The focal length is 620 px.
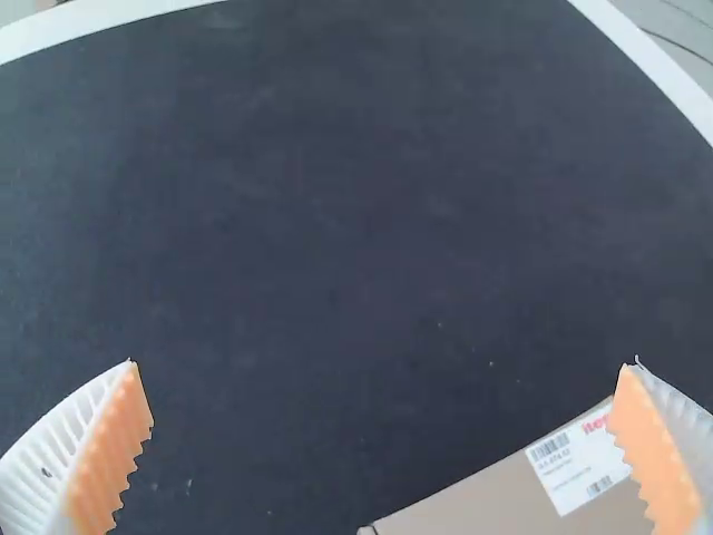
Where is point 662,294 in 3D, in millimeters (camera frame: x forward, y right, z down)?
(521, 259, 15)

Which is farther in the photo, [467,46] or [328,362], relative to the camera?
[467,46]

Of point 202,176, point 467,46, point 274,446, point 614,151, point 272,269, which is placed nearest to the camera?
point 274,446

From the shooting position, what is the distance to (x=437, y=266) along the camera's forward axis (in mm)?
506

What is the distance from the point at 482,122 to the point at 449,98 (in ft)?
0.158

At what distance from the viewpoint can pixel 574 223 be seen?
1.837ft

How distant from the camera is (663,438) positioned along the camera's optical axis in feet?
0.321

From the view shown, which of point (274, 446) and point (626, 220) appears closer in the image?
point (274, 446)

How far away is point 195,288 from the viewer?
465 millimetres

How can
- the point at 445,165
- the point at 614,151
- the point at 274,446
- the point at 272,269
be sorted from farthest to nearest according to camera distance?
the point at 614,151 → the point at 445,165 → the point at 272,269 → the point at 274,446

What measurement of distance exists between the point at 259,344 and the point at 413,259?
0.486 ft

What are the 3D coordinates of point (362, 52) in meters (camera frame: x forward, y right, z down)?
(0.683, -0.026, -0.266)

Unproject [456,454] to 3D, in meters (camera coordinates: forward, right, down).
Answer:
(0.410, 0.050, 0.121)

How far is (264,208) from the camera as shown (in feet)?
1.714

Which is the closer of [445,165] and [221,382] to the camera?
[221,382]

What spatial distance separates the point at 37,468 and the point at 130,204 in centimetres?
46.3

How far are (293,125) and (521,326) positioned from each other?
29.6 centimetres

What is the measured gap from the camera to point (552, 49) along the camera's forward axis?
0.761 m

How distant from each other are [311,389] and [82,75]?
488 mm

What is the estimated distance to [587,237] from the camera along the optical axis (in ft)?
1.807

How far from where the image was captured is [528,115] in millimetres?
653

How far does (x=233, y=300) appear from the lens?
0.463 metres

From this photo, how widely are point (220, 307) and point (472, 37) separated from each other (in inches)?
19.79
